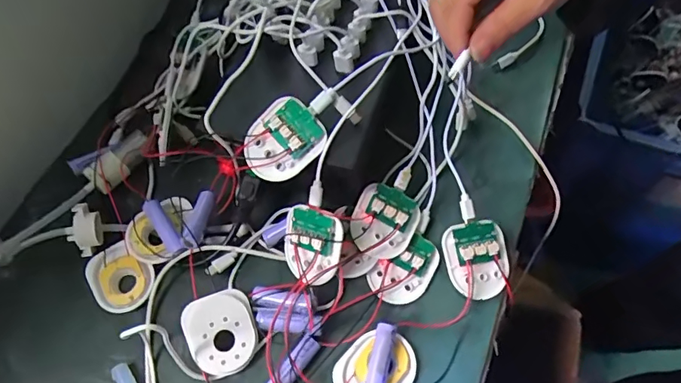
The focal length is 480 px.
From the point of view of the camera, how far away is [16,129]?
0.87 m

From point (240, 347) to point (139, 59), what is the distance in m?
0.31

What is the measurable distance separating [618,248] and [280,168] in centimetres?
81.6

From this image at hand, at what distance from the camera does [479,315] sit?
0.36 m

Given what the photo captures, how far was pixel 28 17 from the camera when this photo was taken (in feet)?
2.37

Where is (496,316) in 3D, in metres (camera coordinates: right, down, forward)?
(0.118, 0.094, 0.365)

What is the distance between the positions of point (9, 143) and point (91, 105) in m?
0.20

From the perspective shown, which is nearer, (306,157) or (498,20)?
(498,20)

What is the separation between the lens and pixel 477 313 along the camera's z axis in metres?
0.36

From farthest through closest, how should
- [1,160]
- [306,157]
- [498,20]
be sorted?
[1,160] > [306,157] > [498,20]

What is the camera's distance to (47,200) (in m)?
0.42

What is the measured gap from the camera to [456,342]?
35.7 centimetres

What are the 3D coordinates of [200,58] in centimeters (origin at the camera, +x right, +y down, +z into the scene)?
(-12.8, -12.1, 44.1)

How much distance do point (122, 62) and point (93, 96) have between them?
0.442 ft

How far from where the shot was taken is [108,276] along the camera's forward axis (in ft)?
1.27

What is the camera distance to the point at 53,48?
2.694 feet

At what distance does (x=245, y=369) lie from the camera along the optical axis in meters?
0.35

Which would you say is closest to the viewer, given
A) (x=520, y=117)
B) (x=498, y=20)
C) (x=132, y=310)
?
(x=498, y=20)

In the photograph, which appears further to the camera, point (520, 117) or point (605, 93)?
point (605, 93)

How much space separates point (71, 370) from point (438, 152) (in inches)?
13.15

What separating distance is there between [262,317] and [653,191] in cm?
76.9

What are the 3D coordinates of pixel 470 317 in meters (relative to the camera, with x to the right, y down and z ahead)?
(0.098, 0.094, 0.363)

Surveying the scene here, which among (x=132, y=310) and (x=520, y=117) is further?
(x=520, y=117)
